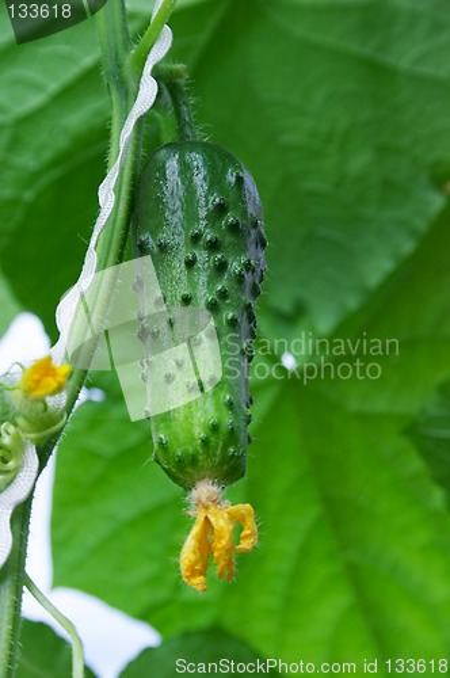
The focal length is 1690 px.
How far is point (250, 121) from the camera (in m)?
0.670
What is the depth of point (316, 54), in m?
0.665
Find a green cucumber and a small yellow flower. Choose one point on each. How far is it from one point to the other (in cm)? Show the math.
Green cucumber: pixel (212, 280), depth ≈ 45.2 cm
Small yellow flower: pixel (214, 536), depth ≈ 42.5 cm
Gap across the image ≈ 6.5 cm
Depth gap = 45.2 − 42.5 = 2.7 cm
Distance = √(gap across the image² + depth gap²) = √(6.5² + 2.7²) = 7.0 cm
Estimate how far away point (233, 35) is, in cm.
65.4
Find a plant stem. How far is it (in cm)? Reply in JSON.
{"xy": [182, 109], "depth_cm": 48.5}
